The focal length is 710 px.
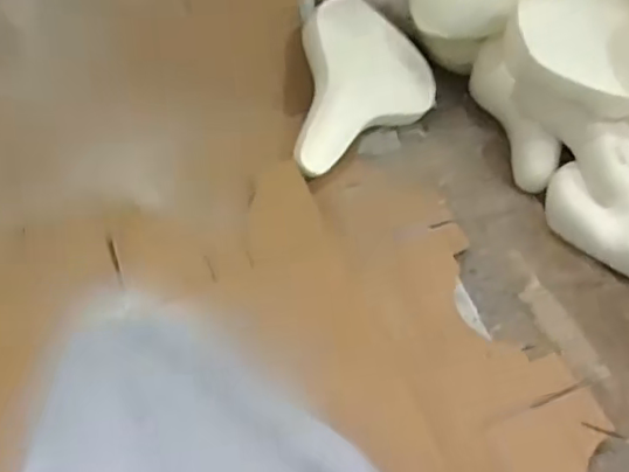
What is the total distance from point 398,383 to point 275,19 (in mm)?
526

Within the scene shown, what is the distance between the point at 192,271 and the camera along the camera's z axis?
0.808 metres

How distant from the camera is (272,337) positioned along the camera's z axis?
73.4 cm

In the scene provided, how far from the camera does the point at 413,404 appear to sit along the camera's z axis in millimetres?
681

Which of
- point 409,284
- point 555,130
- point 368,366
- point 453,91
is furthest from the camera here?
point 453,91

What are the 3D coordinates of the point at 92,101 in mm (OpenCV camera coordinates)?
(-269, -164, 868)

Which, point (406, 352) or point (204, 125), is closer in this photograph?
point (406, 352)

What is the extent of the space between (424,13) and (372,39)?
0.083m

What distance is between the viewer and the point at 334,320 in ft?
2.445

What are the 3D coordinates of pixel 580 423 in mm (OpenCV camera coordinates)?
(265, 187, 694)

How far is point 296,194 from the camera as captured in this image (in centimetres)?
86.3

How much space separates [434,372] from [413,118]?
0.373 metres

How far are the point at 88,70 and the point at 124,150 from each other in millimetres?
103

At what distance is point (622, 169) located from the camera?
841 mm

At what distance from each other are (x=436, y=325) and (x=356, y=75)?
34.1 cm

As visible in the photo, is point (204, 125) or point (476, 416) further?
point (204, 125)

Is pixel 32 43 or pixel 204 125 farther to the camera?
pixel 204 125

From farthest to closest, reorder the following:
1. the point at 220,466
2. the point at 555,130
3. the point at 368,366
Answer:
the point at 555,130, the point at 368,366, the point at 220,466

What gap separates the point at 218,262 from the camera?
0.816 m

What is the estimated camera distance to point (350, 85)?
898 millimetres

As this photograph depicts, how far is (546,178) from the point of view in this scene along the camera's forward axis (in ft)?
2.983

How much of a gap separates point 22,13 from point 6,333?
36.0 cm

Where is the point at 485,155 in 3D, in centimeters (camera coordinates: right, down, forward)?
(23.7, -11.1, 97.6)
